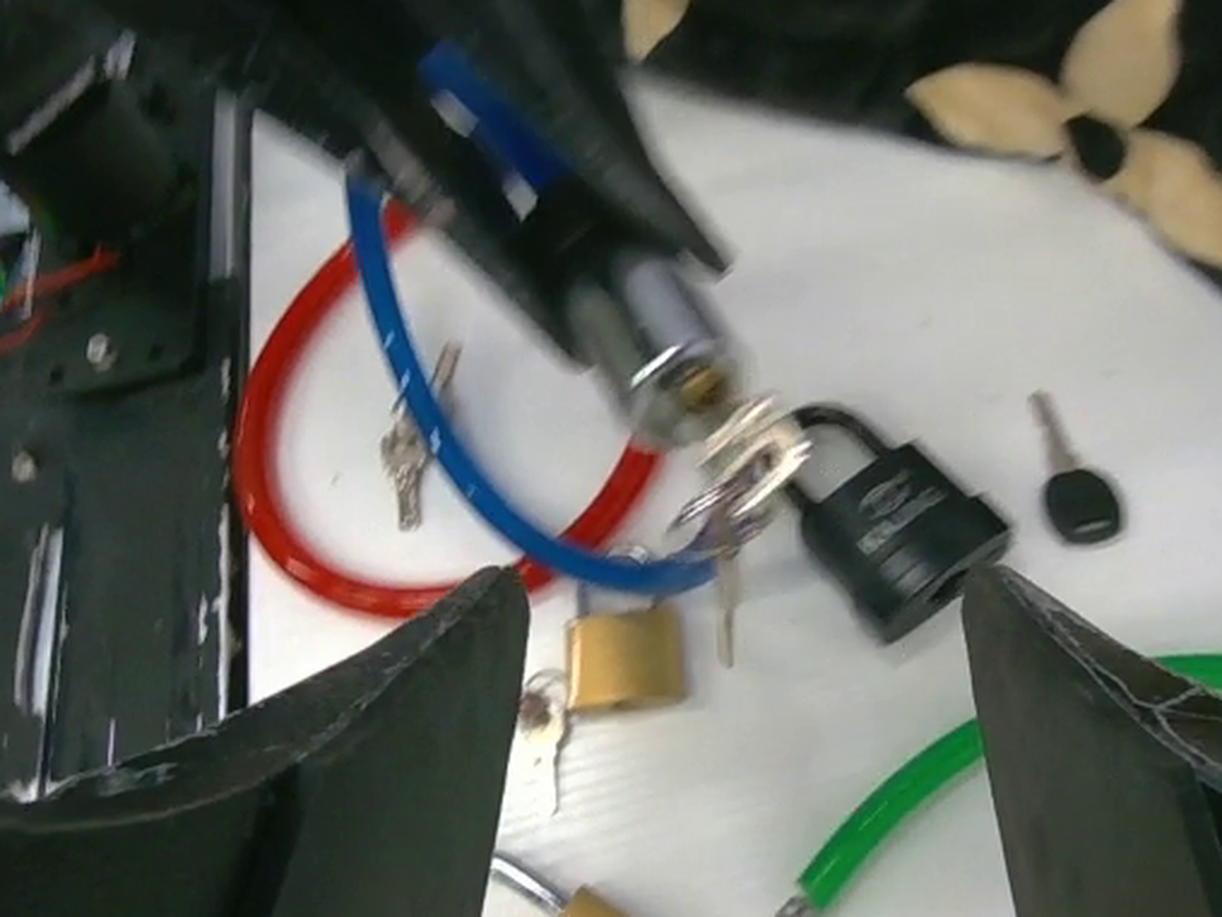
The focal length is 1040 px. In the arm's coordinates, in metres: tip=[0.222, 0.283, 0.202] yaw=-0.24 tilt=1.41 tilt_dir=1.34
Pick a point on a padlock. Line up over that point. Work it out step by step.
Padlock: pixel (900, 535)
Going straight down, the gripper lands at: (785, 839)
Gap right in the image ~ 0.039 m
Gap up in the image ~ 0.089 m
Image right, in the arm's axes = (cos(yaw), sin(yaw)) = (cos(-0.24), sin(-0.24)) = (0.971, -0.238)
Image up, in the arm's axes = (-sin(yaw), cos(yaw)) = (0.238, 0.971)
Move = gap right * image right + gap up * image up = 0.039 * (0.971, -0.238) + 0.089 * (0.238, 0.971) = (0.059, 0.077) m
Goal = tip + move = (0.222, 0.283) + (0.059, 0.077) = (0.281, 0.360) m
Length of the move = sqrt(0.059**2 + 0.077**2) = 0.097 m
Lined up before moving (within 0.02 m)? 0.097 >= 0.02, so no
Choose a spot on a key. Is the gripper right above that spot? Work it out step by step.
Key: pixel (1083, 506)
Going straight down, the gripper lands at: (785, 839)
Gap right in the image ~ 0.105 m
Gap up in the image ~ 0.108 m
Image right, in the arm's axes = (cos(yaw), sin(yaw)) = (cos(-0.24), sin(-0.24)) = (0.971, -0.238)
Image up, in the arm's axes = (-sin(yaw), cos(yaw)) = (0.238, 0.971)
Move = gap right * image right + gap up * image up = 0.105 * (0.971, -0.238) + 0.108 * (0.238, 0.971) = (0.128, 0.080) m
Goal = tip + move = (0.222, 0.283) + (0.128, 0.080) = (0.350, 0.363) m
Length of the move = sqrt(0.128**2 + 0.080**2) = 0.151 m
Lined up (within 0.02 m)? 0.151 >= 0.02, so no
